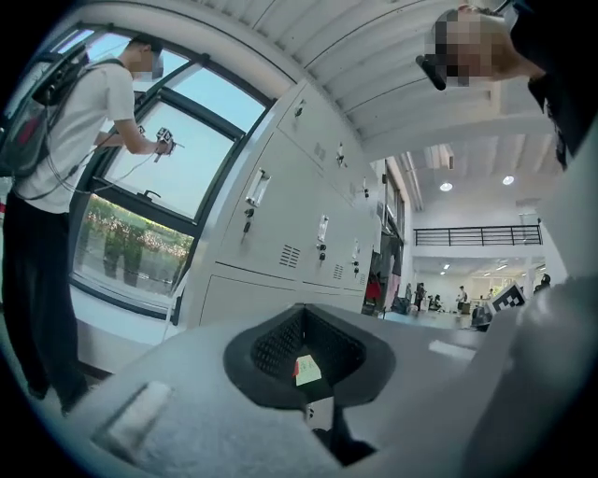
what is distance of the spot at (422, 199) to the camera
5.548 meters.

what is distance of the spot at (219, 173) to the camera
0.900 meters.

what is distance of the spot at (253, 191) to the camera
0.351 meters.

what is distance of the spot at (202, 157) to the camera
0.826 meters.

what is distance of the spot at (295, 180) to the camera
0.448 meters.

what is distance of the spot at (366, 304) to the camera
1.258 meters.

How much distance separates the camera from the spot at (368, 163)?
0.913 meters.

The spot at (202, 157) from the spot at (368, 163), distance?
1.213 meters.

